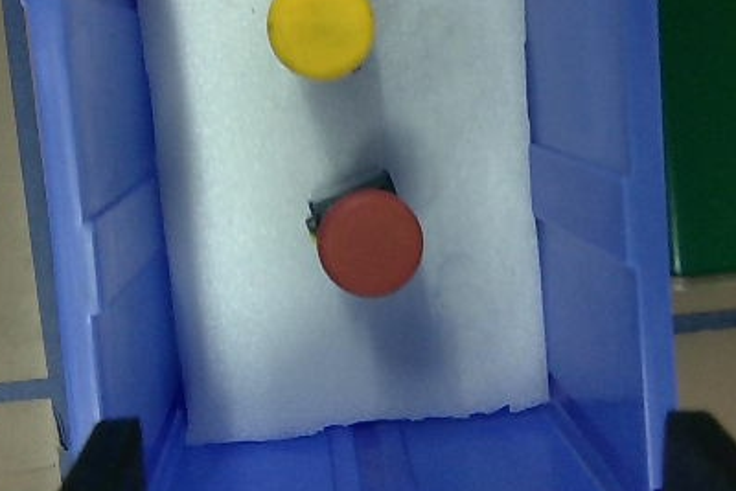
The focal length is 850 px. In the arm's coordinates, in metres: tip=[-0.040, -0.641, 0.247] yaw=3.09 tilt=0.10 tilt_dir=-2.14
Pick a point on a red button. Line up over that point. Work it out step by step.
Red button: at (368, 234)
Going straight down, the gripper lands at: (348, 281)
Offset right in the image ≈ 0.008 m
Offset up in the image ≈ 0.017 m
Image right, in the arm's axes = (cos(yaw), sin(yaw)) = (cos(3.09), sin(3.09)) = (-0.999, 0.052)
Image up, in the arm's axes = (-sin(yaw), cos(yaw)) = (-0.052, -0.999)
Move = offset right * image right + offset up * image up = 0.008 * (-0.999, 0.052) + 0.017 * (-0.052, -0.999) = (-0.009, -0.017) m
Target = tip + move = (-0.040, -0.641) + (-0.009, -0.017) = (-0.049, -0.658) m
Distance to move = sqrt((-0.009)^2 + (-0.017)^2) = 0.019 m
Already lined up (within 0.02 m)? 0.019 < 0.02, so yes
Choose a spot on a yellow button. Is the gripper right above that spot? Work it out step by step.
Yellow button: at (319, 17)
Going straight down, the gripper lands at: (348, 281)
Offset right in the image ≈ -0.008 m
Offset up in the image ≈ 0.096 m
Image right, in the arm's axes = (cos(yaw), sin(yaw)) = (cos(3.09), sin(3.09)) = (-0.999, 0.052)
Image up, in the arm's axes = (-sin(yaw), cos(yaw)) = (-0.052, -0.999)
Move = offset right * image right + offset up * image up = -0.008 * (-0.999, 0.052) + 0.096 * (-0.052, -0.999) = (0.003, -0.096) m
Target = tip + move = (-0.040, -0.641) + (0.003, -0.096) = (-0.037, -0.737) m
Distance to move = sqrt(0.003^2 + (-0.096)^2) = 0.096 m
Lined up (within 0.02 m)? 0.096 >= 0.02, so no
